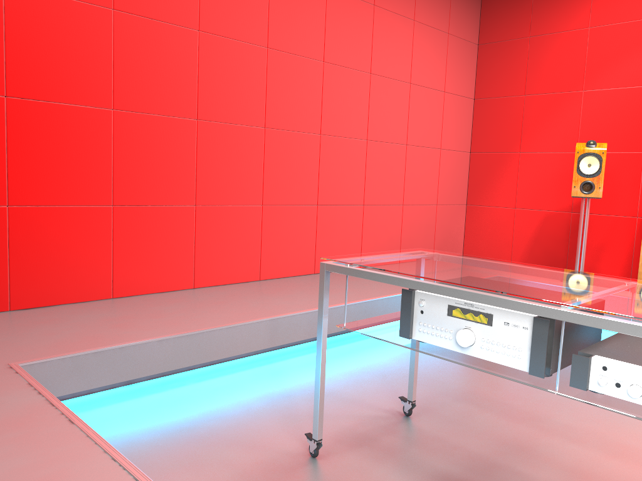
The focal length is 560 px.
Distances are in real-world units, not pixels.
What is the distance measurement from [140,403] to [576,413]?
1827 mm

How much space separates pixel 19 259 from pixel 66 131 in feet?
2.16

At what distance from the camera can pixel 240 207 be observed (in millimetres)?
3512

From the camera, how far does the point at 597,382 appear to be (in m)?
1.24

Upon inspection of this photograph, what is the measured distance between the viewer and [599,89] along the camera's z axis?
14.6 ft

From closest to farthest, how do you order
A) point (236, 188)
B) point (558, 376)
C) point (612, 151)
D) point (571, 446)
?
1. point (558, 376)
2. point (571, 446)
3. point (236, 188)
4. point (612, 151)

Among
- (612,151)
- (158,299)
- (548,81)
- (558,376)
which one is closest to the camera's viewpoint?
(558,376)

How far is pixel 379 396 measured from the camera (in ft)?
8.05

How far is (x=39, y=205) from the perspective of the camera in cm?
268

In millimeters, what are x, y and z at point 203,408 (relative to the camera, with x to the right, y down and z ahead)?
(-474, 679, 2243)

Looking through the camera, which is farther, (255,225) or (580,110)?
(580,110)

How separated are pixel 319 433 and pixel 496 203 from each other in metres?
3.80

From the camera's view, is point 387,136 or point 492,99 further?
point 492,99

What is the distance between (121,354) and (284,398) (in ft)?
2.28

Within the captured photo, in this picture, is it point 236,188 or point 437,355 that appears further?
point 236,188

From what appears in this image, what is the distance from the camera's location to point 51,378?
2.03 meters

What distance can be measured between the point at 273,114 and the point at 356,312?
1399 mm

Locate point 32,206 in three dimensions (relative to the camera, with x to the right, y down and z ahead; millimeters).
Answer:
(-1380, -161, 2663)

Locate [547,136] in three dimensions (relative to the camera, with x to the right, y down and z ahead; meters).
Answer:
(1.94, -0.90, 4.78)

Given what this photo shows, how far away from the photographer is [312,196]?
155 inches

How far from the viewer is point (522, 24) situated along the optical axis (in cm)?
489

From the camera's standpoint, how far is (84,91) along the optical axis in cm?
277

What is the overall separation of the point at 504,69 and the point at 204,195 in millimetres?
3179
